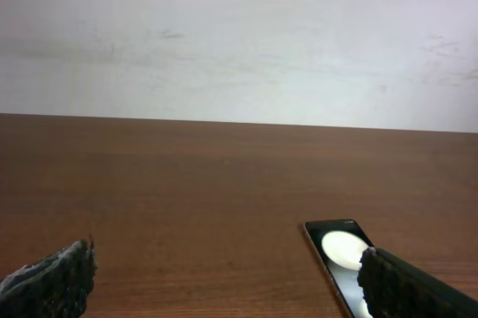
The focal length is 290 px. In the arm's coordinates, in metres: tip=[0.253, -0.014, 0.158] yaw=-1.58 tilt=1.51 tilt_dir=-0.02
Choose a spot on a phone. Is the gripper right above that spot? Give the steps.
Phone: at (343, 275)
Going straight down, the gripper lands: below the image
Gap right in the image ~ 0.127 m
Gap up in the image ~ 0.132 m
Image right, in the arm's axes = (cos(yaw), sin(yaw)) = (cos(-1.58), sin(-1.58)) = (-0.009, -1.000)
Image up, in the arm's axes = (-sin(yaw), cos(yaw)) = (1.000, -0.009)
Move = gap right * image right + gap up * image up = 0.127 * (-0.009, -1.000) + 0.132 * (1.000, -0.009) = (0.131, -0.128) m
New position = tip + move = (0.253, -0.014) + (0.131, -0.128) = (0.384, -0.142) m
Length of the move = sqrt(0.131**2 + (-0.128)**2) = 0.183 m
Lined up (within 0.02 m)? 0.183 >= 0.02, so no
